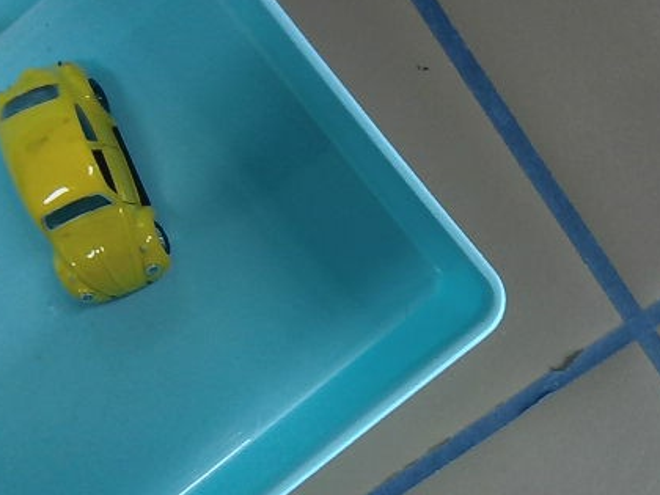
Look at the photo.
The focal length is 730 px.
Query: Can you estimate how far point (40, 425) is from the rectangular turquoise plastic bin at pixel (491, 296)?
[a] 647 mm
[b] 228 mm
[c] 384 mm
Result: [b]
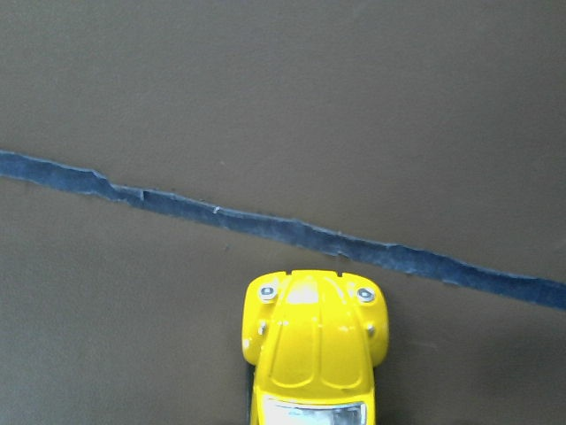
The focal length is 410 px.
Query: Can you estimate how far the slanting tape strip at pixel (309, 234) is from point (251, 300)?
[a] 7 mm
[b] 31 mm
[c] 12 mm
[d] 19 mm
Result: [b]
